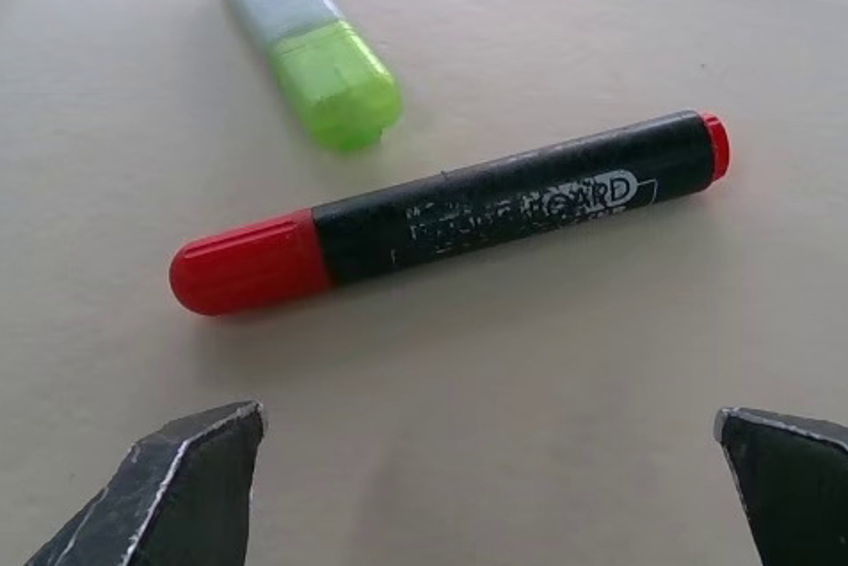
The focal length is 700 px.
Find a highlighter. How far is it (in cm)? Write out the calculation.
Position in the image: (306, 34)
Opposite edges: (266, 60), (339, 11)
Apparent span = sqrt((339 - 266)**2 + (60 - 11)**2) = 88 px
Physical span ~ 2.4 cm
Distance from the camera = focal length * physical span / apparent span = 700 * 2.4 / 88 = 19.1 cm
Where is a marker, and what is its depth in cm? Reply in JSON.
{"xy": [443, 212], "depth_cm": 15.2}
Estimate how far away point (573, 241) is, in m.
0.163
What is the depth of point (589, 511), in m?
0.121
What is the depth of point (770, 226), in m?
0.164
